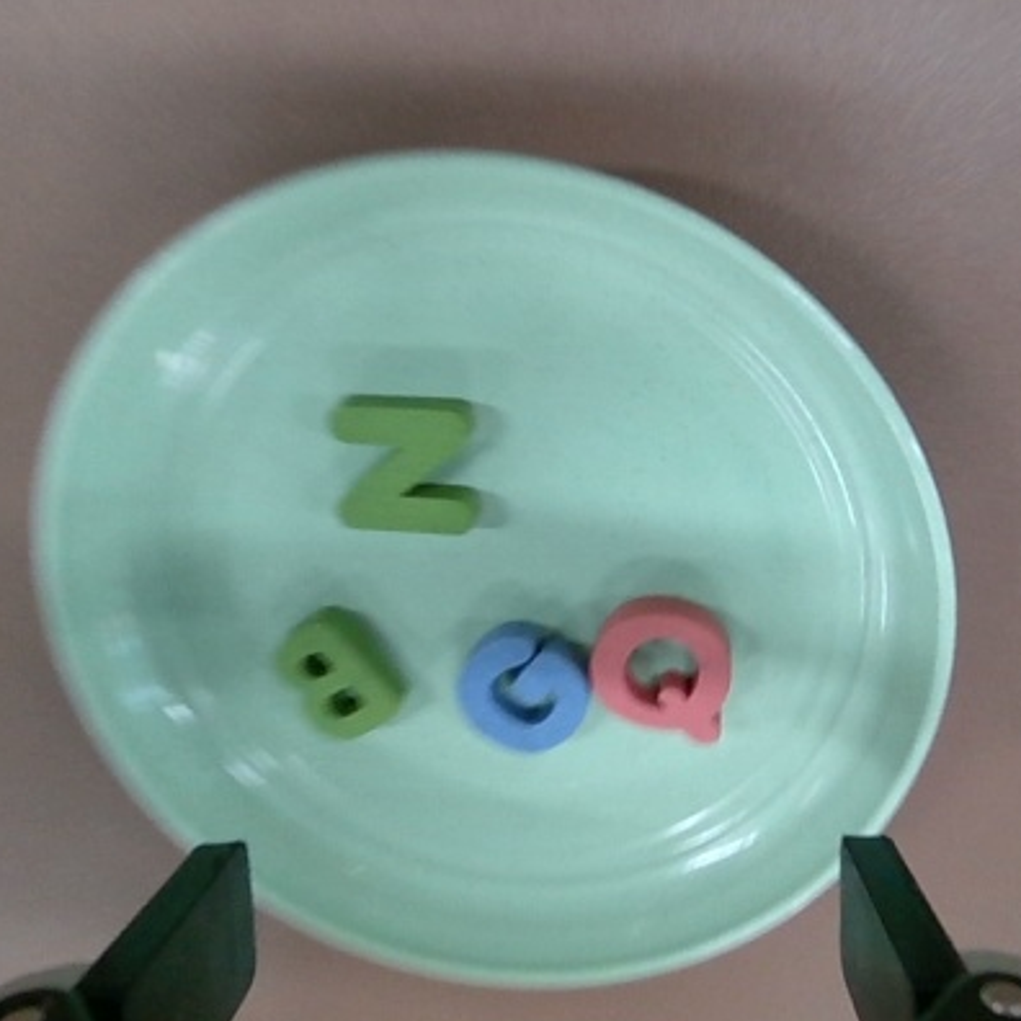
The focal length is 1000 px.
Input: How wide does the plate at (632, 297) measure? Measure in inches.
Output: Best guess: 7.7 inches.
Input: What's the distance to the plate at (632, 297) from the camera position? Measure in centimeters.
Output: It's about 20.6 centimeters away.
